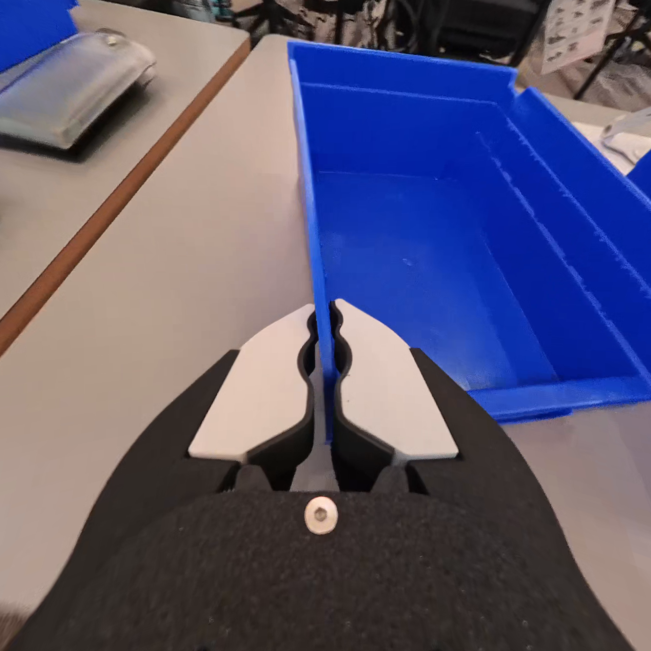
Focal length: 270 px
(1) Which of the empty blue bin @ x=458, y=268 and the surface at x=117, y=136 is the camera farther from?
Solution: surface at x=117, y=136
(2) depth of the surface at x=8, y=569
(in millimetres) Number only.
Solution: 134
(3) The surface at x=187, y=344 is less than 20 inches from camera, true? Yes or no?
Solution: yes
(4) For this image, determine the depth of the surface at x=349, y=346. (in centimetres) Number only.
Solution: 9.6
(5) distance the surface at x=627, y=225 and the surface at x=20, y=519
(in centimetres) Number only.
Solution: 38.9
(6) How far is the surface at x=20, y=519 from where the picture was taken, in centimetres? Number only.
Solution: 14.4
